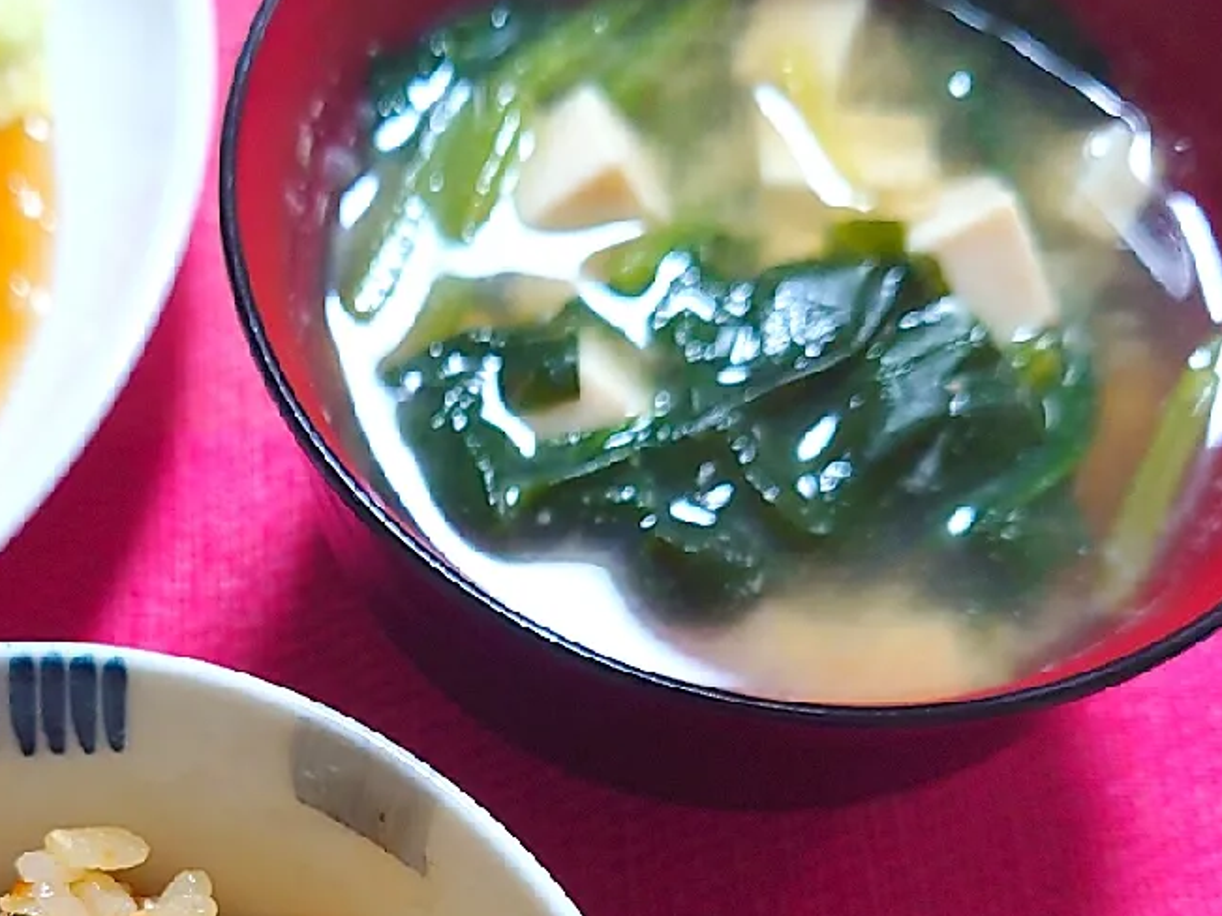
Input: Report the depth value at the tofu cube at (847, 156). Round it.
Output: Approx. 13 inches
